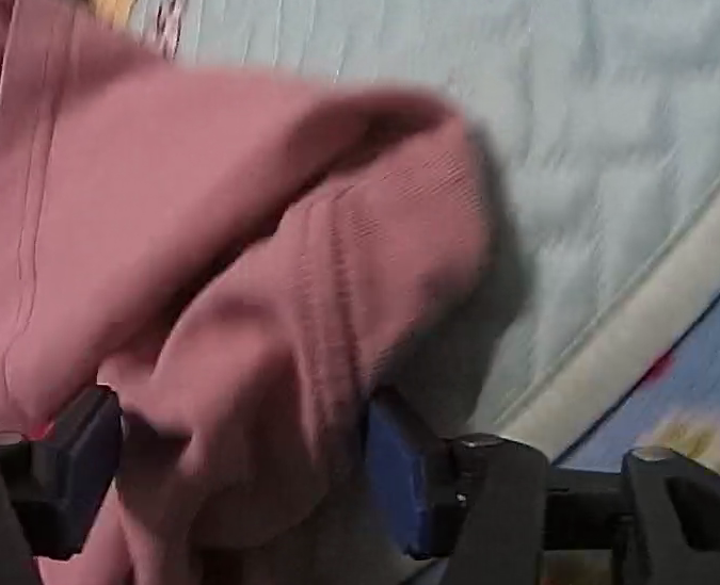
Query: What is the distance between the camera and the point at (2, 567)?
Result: 2.6 inches
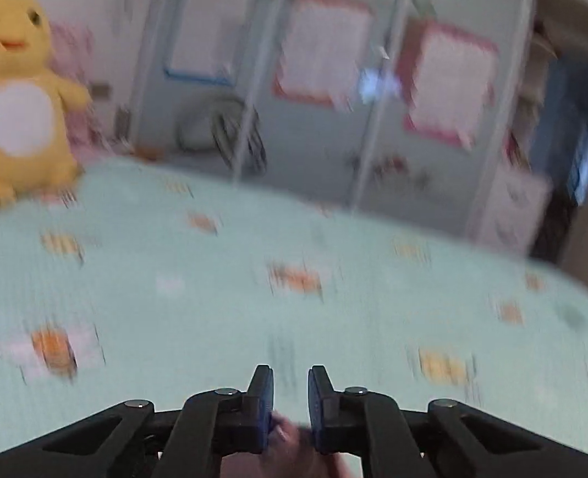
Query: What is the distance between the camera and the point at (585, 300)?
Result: 43.8 inches
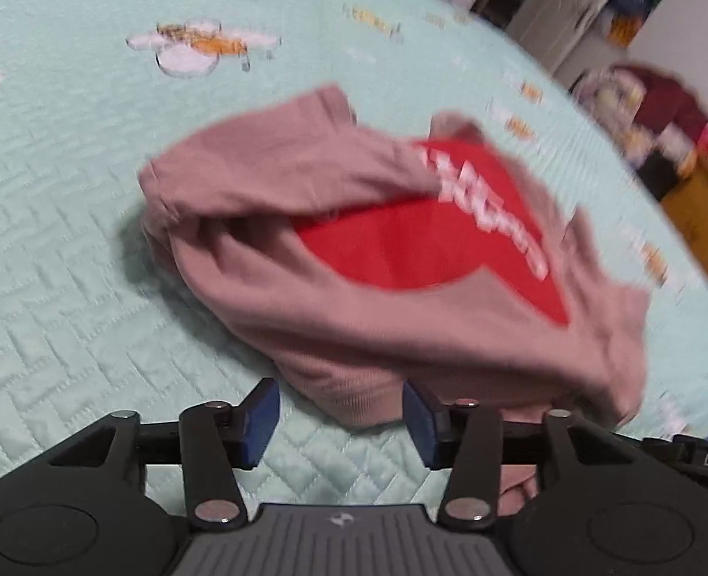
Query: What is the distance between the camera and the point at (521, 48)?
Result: 105.0 inches
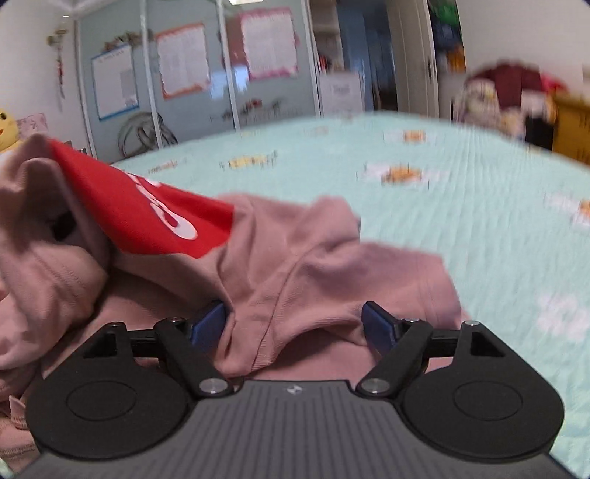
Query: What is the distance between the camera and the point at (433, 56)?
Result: 71.2 inches
